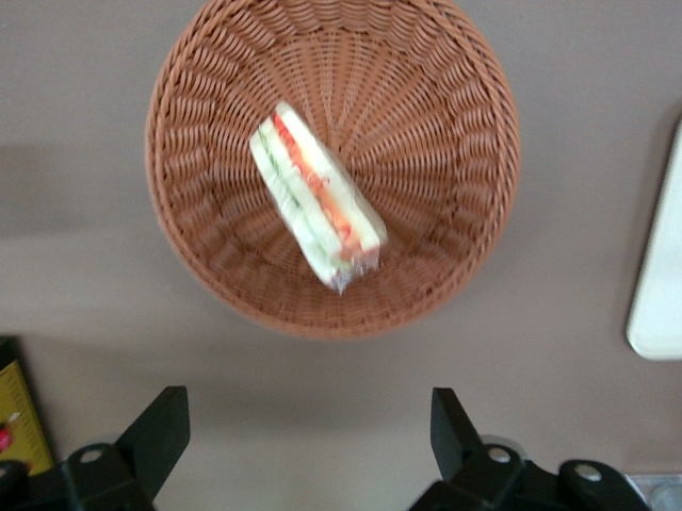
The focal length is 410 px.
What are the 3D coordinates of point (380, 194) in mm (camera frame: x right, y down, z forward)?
(33, -60, 372)

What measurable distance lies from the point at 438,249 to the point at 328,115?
0.152 m

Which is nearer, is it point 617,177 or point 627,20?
point 627,20

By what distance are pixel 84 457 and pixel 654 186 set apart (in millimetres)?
469

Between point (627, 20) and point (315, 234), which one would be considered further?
point (627, 20)

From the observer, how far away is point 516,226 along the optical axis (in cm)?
39.7

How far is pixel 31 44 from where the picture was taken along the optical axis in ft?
1.113

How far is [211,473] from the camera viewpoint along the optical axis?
0.510 meters

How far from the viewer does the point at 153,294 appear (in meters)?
0.422

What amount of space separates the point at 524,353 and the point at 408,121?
27.9 centimetres

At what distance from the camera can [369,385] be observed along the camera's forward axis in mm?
463

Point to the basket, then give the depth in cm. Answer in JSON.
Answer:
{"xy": [447, 129], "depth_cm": 35.5}

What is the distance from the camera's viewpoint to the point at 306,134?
31.1cm

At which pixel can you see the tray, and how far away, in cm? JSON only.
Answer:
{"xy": [661, 286], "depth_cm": 41.9}

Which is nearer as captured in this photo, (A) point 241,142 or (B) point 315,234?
(B) point 315,234

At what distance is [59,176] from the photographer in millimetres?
378

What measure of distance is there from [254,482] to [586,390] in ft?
1.356

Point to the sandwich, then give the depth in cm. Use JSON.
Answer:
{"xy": [317, 198], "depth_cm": 29.2}

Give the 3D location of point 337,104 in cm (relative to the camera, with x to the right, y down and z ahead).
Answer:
(-0.6, -13.1, 34.6)

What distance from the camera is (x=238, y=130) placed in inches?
13.93
